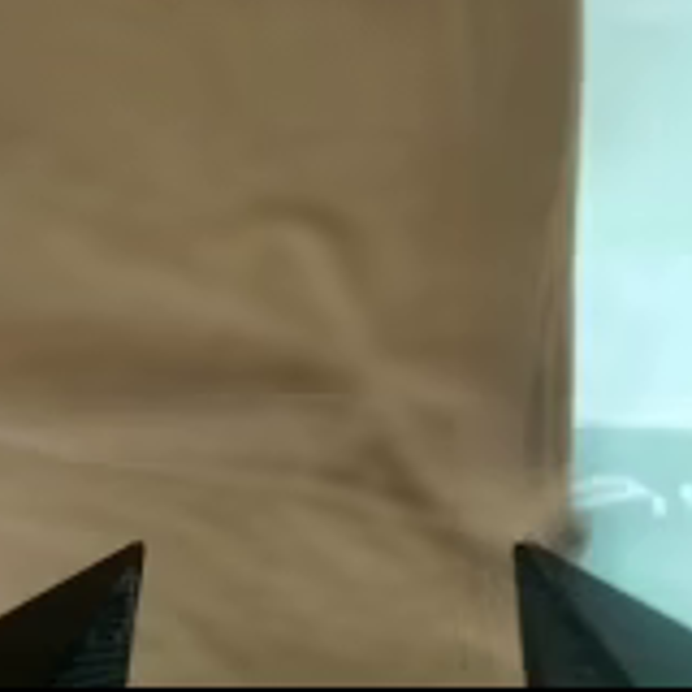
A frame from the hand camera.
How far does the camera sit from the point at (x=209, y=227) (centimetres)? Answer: 20.8
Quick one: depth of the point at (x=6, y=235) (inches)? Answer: 8.8
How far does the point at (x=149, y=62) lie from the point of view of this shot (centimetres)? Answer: 18.8
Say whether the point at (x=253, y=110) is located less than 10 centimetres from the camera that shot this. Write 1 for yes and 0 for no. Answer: 0
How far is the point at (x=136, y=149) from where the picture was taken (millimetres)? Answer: 201
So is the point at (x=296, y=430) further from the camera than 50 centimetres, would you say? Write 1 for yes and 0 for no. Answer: 0
